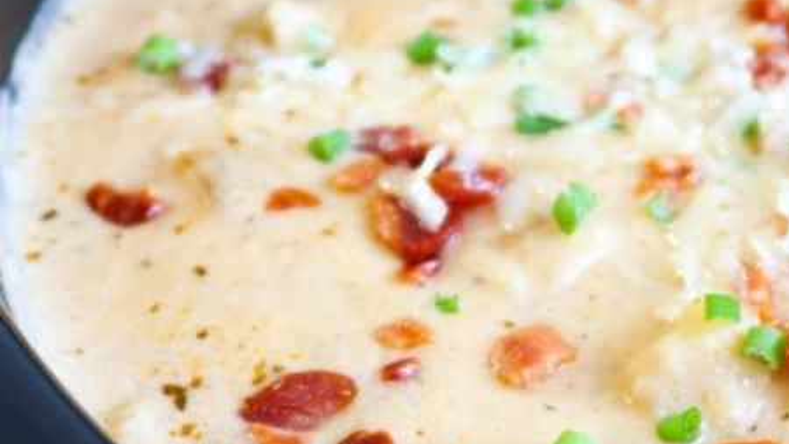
What's the distance from my viewpoint to the bacon piece on soup near (298, 399)? I need it in cm. Round it. Number only.

54

What's the distance from my viewpoint to the point at (302, 330)? I need it in cm. Round it. Number only.

56

What's the distance from my viewpoint to the point at (644, 441)? I need it in cm. Round it. Number only.

53

What's the distance from my viewpoint to the point at (349, 178)? I need it in cm. Round it. Number only.

58

What's the distance from my viewpoint to the point at (677, 244)? I need it in cm. Round it. Number only.

57

Can you estimate how far the bacon piece on soup near (298, 399) is from the point at (349, 178)? I need it in cm. Round it. Number only.

6

Report the point-to-point distance between the point at (644, 441) and the point at (677, 244). I need it in cm. Round it. Number only.

5

